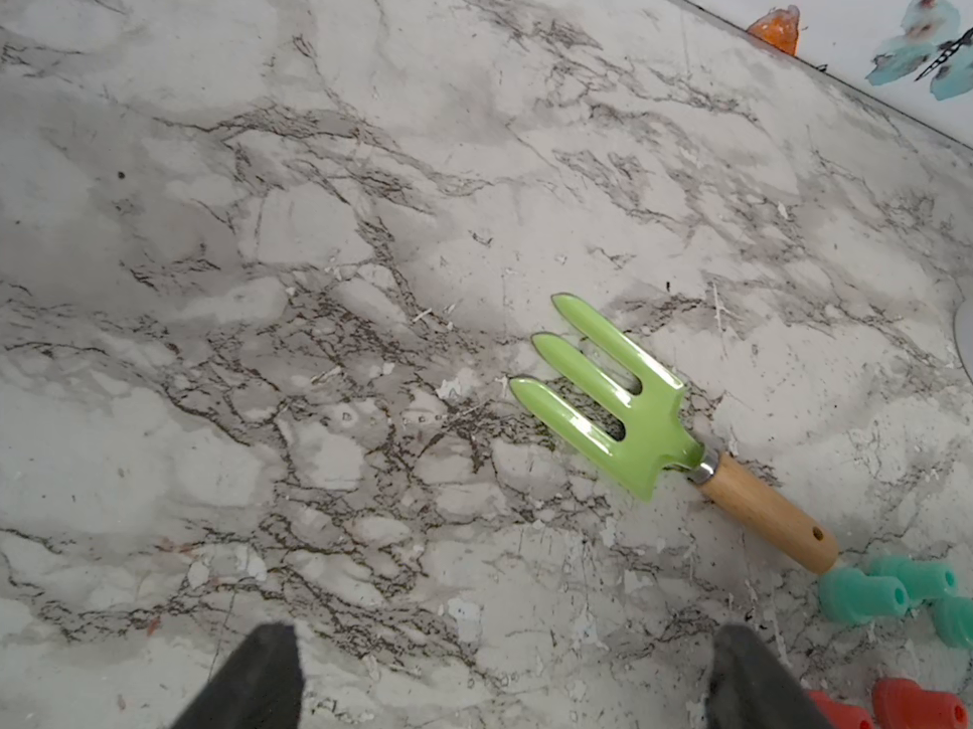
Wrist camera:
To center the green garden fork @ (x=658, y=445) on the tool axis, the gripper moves 3 inches to the right and 6 inches down.
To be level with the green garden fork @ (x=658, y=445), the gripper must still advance 8 inches.
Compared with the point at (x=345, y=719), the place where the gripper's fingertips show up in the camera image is higher.
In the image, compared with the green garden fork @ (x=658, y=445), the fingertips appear lower.
